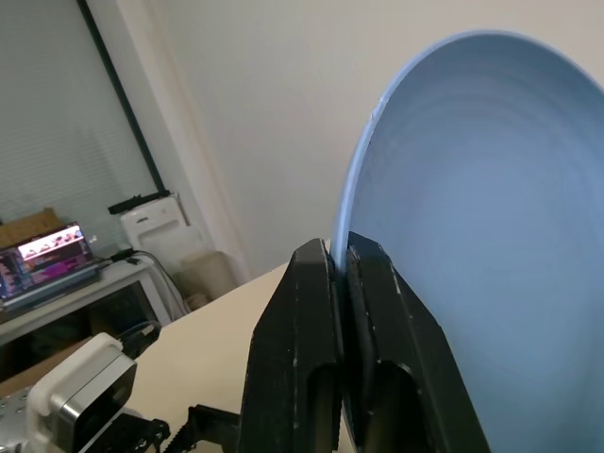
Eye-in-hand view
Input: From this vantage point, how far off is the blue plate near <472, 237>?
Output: The blue plate near <472, 237> sits about 0.137 m away.
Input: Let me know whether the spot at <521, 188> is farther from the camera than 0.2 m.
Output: no
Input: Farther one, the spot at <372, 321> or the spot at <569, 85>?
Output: The spot at <569, 85> is further away.
